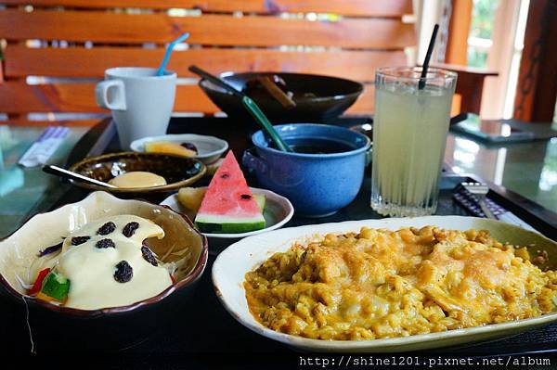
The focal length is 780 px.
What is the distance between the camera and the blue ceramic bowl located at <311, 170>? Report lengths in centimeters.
Estimated at 70.1 centimeters.
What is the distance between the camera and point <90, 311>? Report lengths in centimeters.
Estimated at 51.4 centimeters.
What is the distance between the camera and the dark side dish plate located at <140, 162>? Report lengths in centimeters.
Estimated at 77.6 centimeters.
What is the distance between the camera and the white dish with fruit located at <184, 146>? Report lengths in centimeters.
Estimated at 84.1 centimeters.
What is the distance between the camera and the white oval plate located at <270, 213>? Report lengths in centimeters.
Estimated at 69.8 centimeters.
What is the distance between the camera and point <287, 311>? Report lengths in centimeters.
Estimated at 55.1 centimeters.
